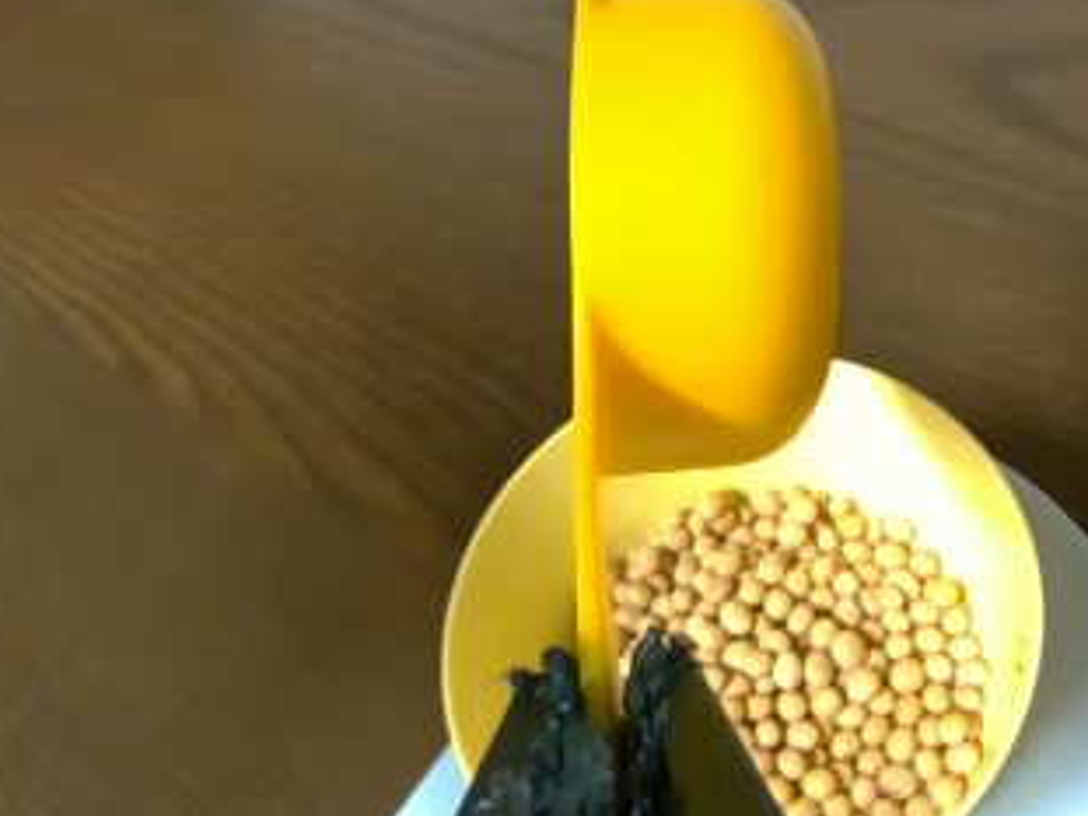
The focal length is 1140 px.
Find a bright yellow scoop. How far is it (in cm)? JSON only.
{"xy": [704, 148], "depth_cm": 10.5}
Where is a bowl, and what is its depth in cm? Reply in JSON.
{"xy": [883, 450], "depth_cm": 24.7}
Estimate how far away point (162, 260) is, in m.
0.51
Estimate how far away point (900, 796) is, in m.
0.22
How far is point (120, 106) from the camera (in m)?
0.62
